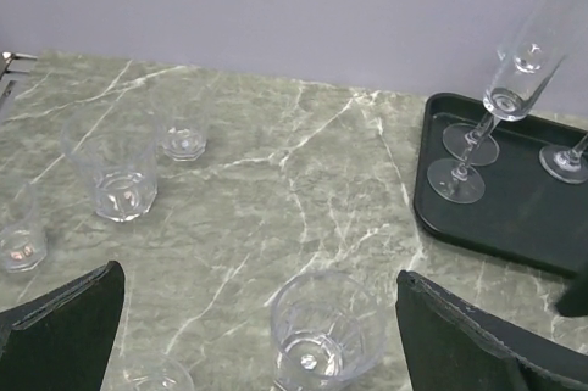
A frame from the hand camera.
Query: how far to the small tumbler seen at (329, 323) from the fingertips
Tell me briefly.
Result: The gap is 30.4 cm.
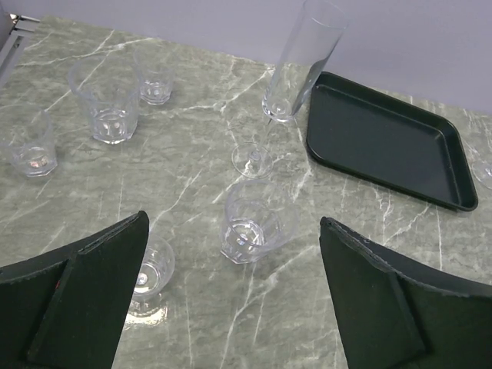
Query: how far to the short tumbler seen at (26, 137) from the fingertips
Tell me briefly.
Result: The gap is 37.6 cm.
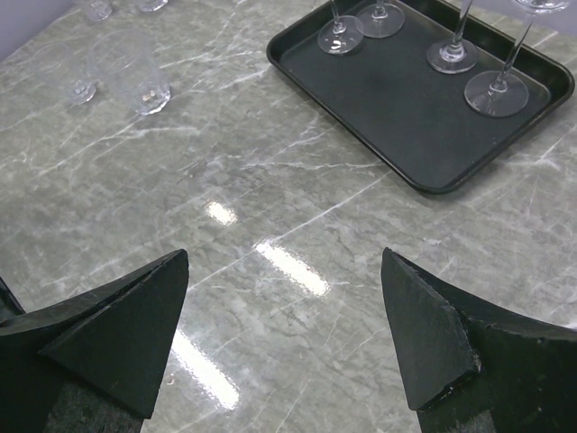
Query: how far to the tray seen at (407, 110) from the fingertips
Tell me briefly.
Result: The gap is 36.9 cm.
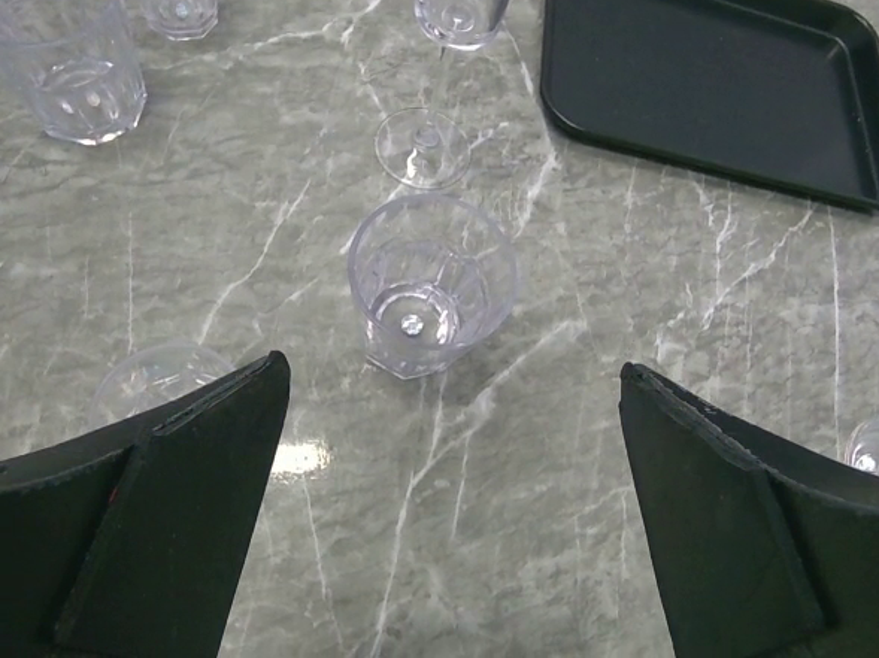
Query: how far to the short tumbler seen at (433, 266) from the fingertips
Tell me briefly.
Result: The gap is 24.1 cm.
